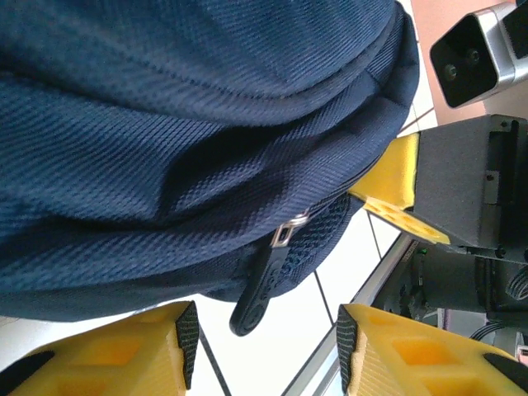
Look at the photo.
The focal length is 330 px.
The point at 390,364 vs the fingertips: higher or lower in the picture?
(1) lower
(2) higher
(1) lower
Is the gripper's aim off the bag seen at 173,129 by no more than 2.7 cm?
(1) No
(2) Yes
(1) No
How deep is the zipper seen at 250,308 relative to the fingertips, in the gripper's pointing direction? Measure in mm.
9 mm
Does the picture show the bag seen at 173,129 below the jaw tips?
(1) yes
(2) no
(2) no
